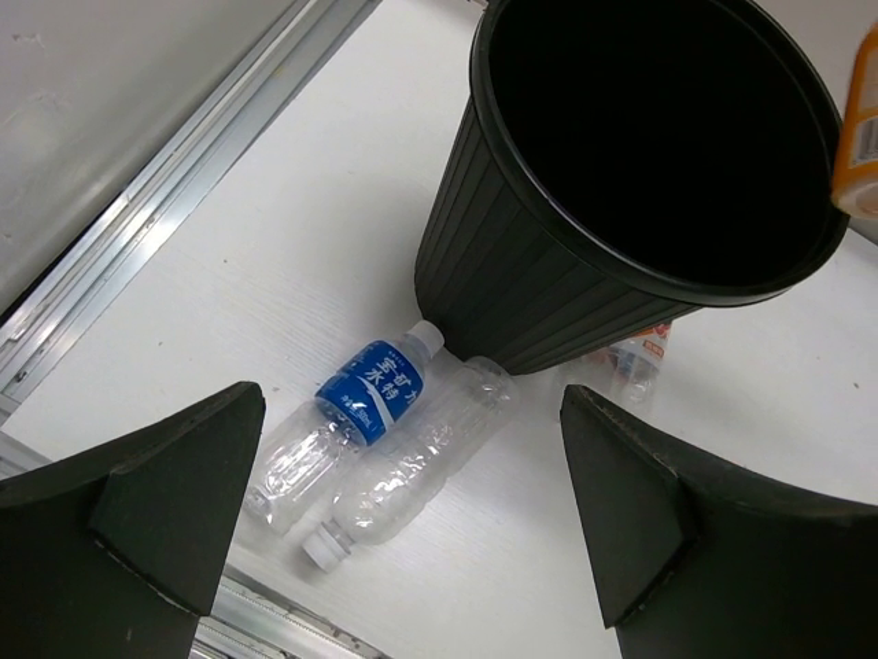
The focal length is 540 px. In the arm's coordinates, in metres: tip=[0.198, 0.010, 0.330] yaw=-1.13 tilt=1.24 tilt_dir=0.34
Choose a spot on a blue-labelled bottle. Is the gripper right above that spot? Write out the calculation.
Blue-labelled bottle: pixel (360, 398)
Going straight down, the gripper lands at: (317, 479)
Offset right in the picture ≈ 0.025 m
Offset up in the picture ≈ 0.057 m
Picture right, in the arm's axes = (cos(yaw), sin(yaw)) = (cos(-1.13), sin(-1.13)) = (0.427, -0.904)
Picture up, in the arm's axes = (-sin(yaw), cos(yaw)) = (0.904, 0.427)
Move = offset right * picture right + offset up * picture up = 0.025 * (0.427, -0.904) + 0.057 * (0.904, 0.427) = (0.062, 0.002) m
Target = tip + move = (0.198, 0.010) + (0.062, 0.002) = (0.260, 0.012) m
Distance to move = sqrt(0.062^2 + 0.002^2) = 0.062 m
Lined up (within 0.02 m)? 0.062 >= 0.02, so no
